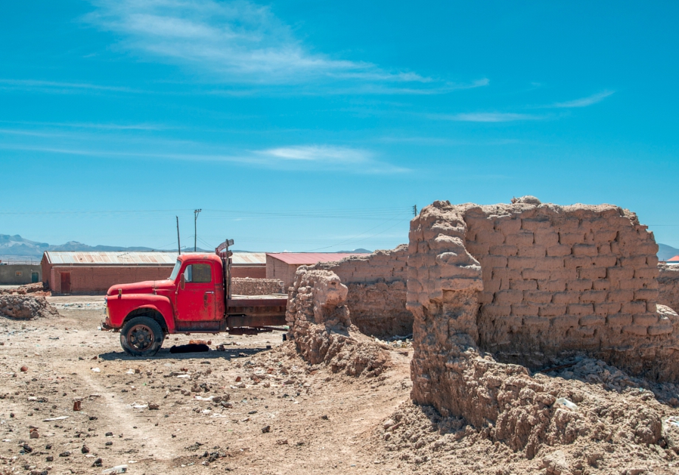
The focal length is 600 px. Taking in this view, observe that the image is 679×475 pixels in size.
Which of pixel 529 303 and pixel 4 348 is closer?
pixel 529 303

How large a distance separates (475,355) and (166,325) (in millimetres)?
8561

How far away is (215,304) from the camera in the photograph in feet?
43.8

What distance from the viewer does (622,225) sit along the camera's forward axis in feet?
23.5

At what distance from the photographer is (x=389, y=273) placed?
13.6m

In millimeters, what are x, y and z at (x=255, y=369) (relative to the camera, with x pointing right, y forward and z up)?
(-1613, 11444, -2532)

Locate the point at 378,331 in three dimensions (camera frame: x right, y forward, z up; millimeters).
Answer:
(868, 13431, -2115)

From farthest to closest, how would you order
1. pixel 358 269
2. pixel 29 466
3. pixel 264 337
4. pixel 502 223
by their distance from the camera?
pixel 264 337 > pixel 358 269 > pixel 502 223 > pixel 29 466

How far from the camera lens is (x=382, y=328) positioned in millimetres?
13471

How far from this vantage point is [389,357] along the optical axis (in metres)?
9.64

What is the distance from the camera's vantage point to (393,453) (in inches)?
241

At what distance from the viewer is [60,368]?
11294 millimetres

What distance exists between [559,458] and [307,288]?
8.05m

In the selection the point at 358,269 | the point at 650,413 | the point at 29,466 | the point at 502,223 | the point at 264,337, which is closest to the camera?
the point at 650,413

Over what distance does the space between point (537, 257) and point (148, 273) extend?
30.9m

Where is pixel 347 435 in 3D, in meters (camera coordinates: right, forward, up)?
(0.09, 6.90, -2.27)

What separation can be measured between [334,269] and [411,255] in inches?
229

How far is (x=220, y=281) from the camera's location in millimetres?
13372

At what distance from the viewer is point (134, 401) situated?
902 centimetres

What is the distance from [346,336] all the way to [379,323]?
9.56 ft

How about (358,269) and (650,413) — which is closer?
(650,413)

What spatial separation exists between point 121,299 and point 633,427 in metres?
10.7
